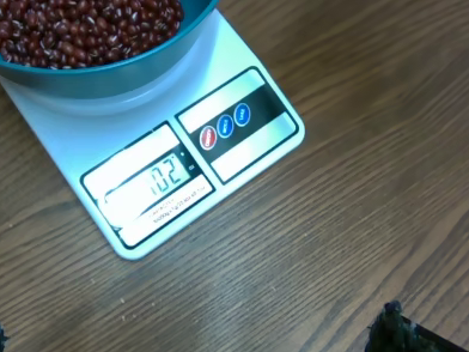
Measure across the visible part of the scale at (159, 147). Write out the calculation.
Real size ≈ 15.1 cm
Opposite edges: (62, 172), (247, 45)
Apparent size = sqrt((247 - 62)^2 + (172 - 45)^2) = 224 px
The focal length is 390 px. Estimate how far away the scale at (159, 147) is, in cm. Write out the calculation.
Distance = focal length * real size / apparent size = 390 * 15.1 / 224 = 26.3 cm
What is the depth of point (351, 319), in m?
0.255
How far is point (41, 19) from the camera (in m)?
0.227
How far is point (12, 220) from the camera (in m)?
0.252
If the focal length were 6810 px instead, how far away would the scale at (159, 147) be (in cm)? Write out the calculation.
Distance = focal length * real size / apparent size = 6810 * 15.1 / 224 = 459.1 cm
